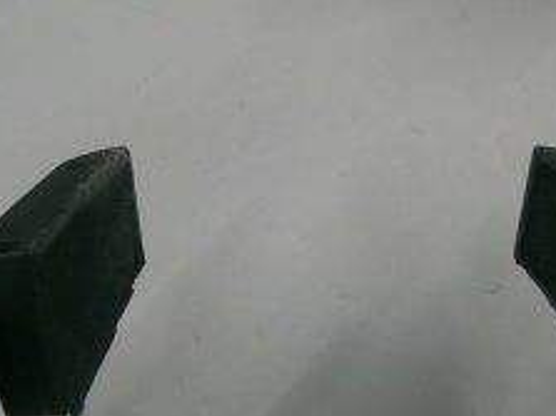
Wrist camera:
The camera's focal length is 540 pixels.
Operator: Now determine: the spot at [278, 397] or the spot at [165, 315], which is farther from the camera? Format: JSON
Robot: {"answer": "spot at [165, 315]"}
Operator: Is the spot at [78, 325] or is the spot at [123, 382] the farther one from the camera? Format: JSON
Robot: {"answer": "spot at [123, 382]"}
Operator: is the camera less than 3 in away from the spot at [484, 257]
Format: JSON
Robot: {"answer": false}
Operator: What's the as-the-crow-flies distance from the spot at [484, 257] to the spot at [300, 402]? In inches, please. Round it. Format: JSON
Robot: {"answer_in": 2}
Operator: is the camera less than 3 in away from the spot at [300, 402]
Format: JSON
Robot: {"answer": false}
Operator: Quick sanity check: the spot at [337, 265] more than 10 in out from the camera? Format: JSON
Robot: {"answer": false}
